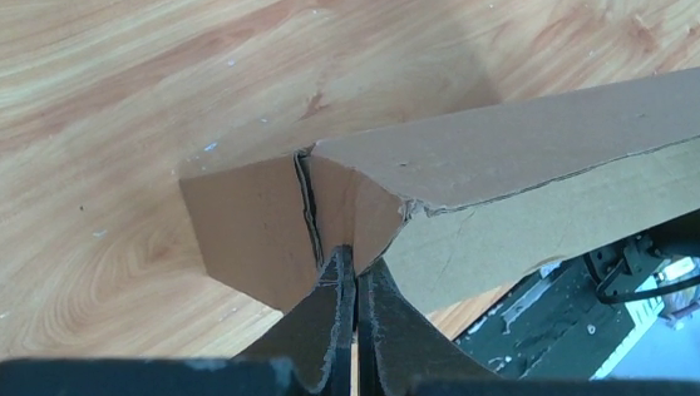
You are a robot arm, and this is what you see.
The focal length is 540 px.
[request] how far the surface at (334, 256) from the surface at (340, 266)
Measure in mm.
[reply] around 8 mm
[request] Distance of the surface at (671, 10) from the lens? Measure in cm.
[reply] around 53.9 cm
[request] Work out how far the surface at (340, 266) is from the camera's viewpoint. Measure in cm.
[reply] around 12.7 cm
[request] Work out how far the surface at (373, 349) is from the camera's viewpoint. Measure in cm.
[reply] around 8.1 cm
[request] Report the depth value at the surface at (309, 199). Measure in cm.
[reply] around 17.3 cm
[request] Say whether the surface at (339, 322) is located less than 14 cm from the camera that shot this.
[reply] yes
